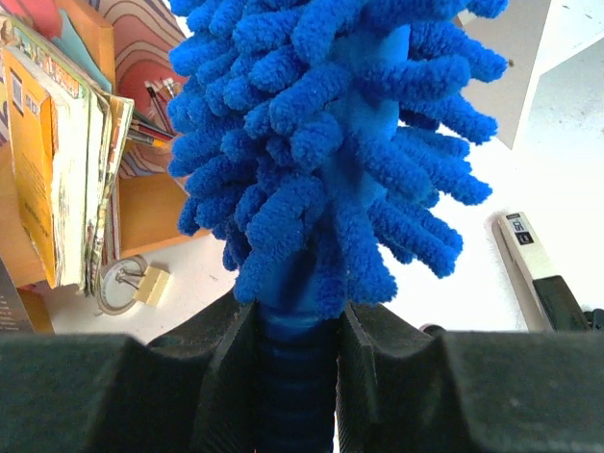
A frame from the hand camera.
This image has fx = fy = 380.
- more distant of point (225, 23) / point (585, 298): point (585, 298)
- more distant of point (400, 81) / point (163, 140): point (163, 140)
- more distant of point (4, 141) / point (29, 289): point (29, 289)
